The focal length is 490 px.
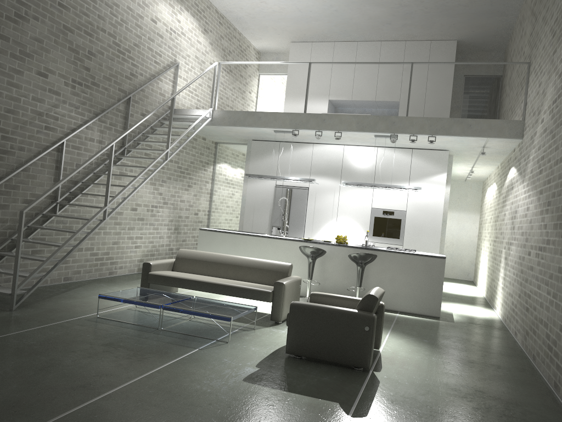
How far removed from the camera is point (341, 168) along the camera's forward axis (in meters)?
10.3

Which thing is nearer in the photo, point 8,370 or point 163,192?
point 8,370

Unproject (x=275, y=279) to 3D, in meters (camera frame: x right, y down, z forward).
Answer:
(-0.07, 0.95, 6.80)

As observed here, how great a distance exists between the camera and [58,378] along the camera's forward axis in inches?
142

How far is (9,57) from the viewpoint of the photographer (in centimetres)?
615

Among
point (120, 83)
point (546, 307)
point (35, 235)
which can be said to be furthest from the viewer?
point (120, 83)

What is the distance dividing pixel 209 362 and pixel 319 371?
39.2 inches

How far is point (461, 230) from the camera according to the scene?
1483cm

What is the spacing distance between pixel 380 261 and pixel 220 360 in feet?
14.1

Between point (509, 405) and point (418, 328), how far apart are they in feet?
9.14

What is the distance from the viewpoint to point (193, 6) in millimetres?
10289

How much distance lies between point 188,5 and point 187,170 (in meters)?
3.41

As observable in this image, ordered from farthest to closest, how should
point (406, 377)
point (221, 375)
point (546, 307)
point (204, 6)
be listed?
point (204, 6), point (546, 307), point (406, 377), point (221, 375)

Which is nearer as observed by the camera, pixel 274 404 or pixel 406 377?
pixel 274 404

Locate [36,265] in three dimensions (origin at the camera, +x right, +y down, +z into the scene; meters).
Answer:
(-3.46, 0.77, 6.89)

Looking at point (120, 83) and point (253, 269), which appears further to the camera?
point (120, 83)

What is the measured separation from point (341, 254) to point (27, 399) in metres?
5.78

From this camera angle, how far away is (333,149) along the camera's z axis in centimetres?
1034

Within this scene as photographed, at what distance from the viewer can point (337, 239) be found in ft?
28.2

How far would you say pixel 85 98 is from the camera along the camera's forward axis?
7498mm

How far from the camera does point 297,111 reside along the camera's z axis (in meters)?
12.8

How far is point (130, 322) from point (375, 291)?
2.75m

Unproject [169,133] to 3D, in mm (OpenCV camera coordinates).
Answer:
(-1881, -1298, 8195)
